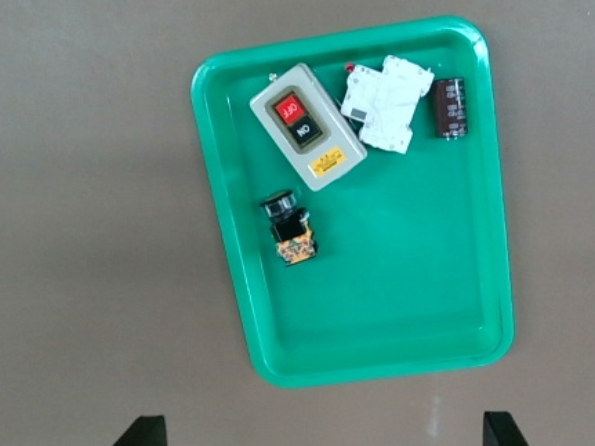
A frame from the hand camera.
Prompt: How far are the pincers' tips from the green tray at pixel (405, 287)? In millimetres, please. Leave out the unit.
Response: 379

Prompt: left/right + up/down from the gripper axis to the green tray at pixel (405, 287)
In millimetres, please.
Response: right: 53 / down: 37

